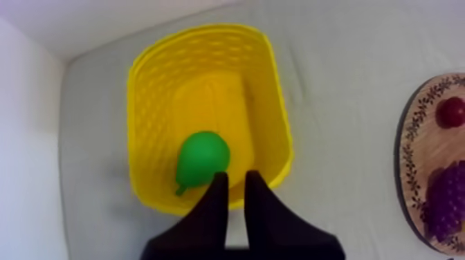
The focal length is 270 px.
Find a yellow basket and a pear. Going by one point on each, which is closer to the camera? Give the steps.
Yellow basket: pixel (277, 90), depth ≈ 29.2 cm
Pear: pixel (203, 158), depth ≈ 35.5 cm
Depths: 29.2 < 35.5
Closer: yellow basket
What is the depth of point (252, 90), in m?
0.39
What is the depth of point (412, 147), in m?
0.34
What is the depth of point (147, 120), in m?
0.34
